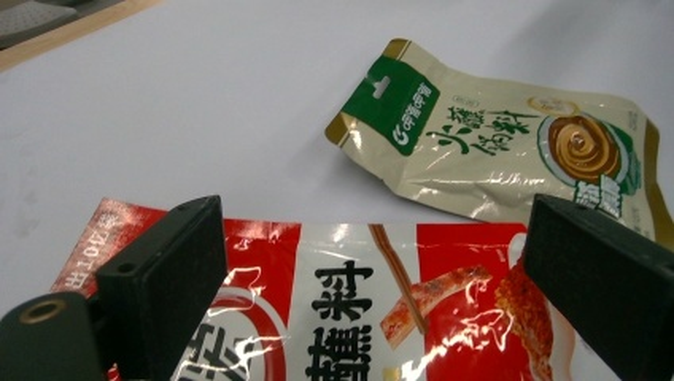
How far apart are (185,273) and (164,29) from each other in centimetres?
32.1

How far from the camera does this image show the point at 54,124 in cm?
24.5

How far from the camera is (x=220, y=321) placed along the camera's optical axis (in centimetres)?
15.2

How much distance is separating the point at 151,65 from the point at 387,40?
195mm

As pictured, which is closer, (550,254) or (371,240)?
(550,254)

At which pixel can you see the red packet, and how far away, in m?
(350,302), 0.148 m

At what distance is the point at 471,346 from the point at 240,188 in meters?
0.14

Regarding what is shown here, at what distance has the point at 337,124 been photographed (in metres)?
0.19

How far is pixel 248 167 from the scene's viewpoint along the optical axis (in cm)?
21.1

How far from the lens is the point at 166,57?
288mm

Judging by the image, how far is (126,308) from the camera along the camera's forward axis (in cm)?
6.0

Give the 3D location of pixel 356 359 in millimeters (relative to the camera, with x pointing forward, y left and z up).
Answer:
(134, -8, -66)

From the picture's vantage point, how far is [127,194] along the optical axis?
203mm

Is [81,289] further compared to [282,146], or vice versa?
[282,146]

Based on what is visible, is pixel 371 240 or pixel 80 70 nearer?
pixel 371 240

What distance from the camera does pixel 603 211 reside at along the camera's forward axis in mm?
160

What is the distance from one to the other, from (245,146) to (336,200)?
0.07 metres

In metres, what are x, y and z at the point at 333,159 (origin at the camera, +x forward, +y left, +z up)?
(0.211, 0.003, 0.019)
